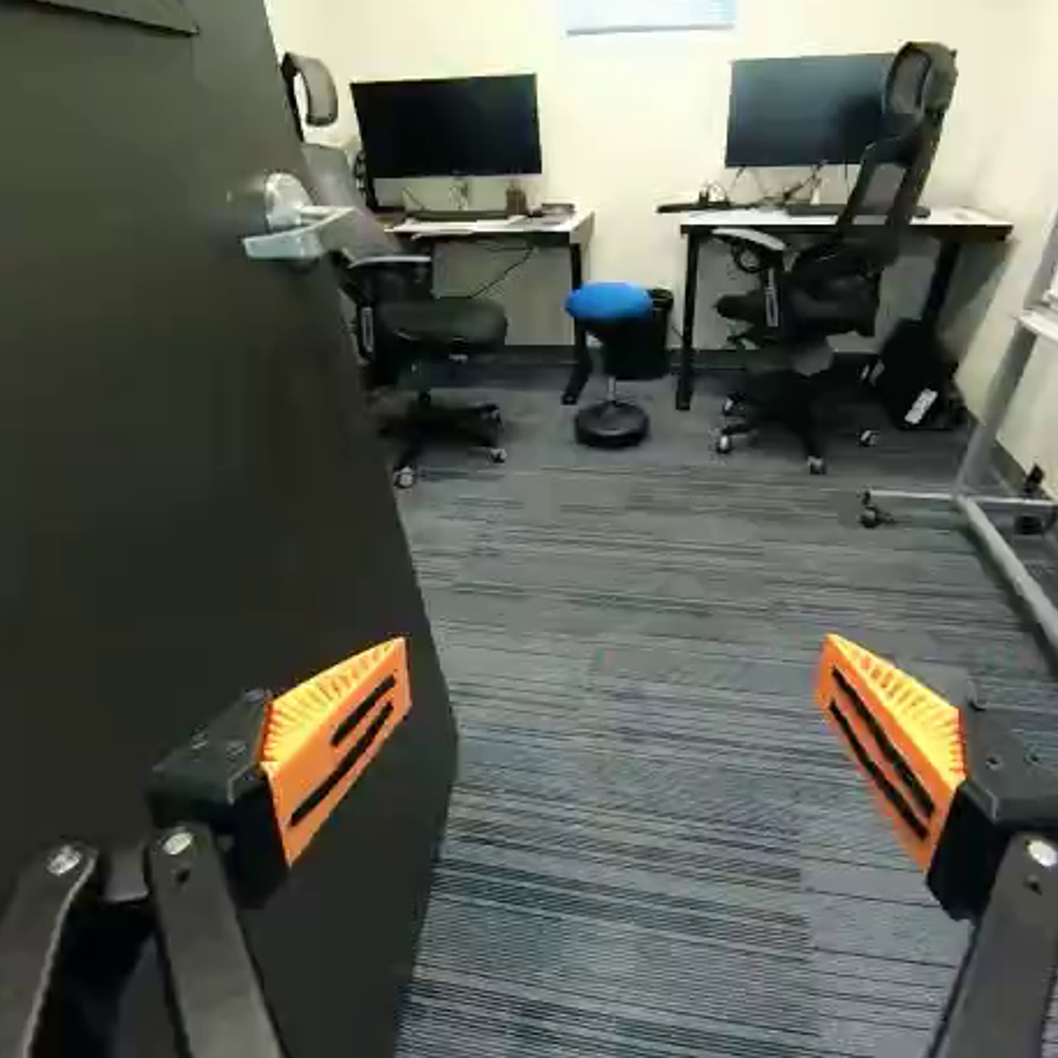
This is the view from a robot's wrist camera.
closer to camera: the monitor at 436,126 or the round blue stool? round blue stool
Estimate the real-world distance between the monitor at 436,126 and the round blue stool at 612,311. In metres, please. 1.31
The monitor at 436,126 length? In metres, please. 0.79
